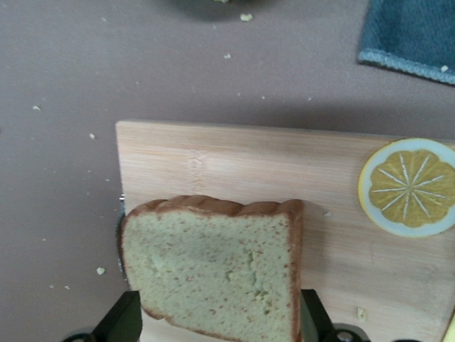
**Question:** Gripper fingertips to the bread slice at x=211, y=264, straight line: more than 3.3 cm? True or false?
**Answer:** True.

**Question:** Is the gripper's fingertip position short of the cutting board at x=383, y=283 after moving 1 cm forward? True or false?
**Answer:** True.

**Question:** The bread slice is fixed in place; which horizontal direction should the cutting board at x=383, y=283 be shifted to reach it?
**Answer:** Left.

